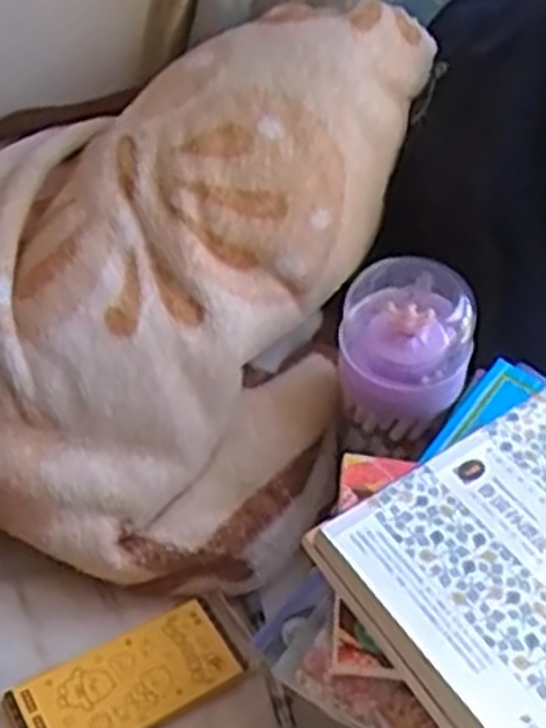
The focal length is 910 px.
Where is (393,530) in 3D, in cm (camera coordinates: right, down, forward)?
(6.1, 8.5, 46.9)

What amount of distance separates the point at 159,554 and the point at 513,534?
0.23 metres

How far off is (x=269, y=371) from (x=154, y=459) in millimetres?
120

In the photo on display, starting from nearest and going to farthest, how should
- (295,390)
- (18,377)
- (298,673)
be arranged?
(298,673)
(18,377)
(295,390)

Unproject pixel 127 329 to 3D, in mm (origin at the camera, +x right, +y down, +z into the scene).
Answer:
(-93, -22, 574)

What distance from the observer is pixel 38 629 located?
0.60 metres

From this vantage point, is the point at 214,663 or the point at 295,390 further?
the point at 295,390

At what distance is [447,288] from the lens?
22.25 inches

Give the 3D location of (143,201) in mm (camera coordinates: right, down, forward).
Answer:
(-83, -104, 576)

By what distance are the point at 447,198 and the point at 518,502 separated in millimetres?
263

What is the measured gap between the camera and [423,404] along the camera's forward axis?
578mm

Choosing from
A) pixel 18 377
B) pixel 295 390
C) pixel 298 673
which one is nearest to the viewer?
pixel 298 673

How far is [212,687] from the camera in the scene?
56.6cm

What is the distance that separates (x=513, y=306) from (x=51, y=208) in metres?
0.33

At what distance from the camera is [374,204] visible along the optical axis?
653mm

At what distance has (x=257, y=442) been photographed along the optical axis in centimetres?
61.7

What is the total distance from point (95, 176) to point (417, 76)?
22.6 centimetres

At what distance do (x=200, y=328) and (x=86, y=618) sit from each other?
20.9 centimetres

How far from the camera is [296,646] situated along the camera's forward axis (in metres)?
0.50

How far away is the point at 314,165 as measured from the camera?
59.6 cm

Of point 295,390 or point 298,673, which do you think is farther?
point 295,390

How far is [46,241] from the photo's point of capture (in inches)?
22.95
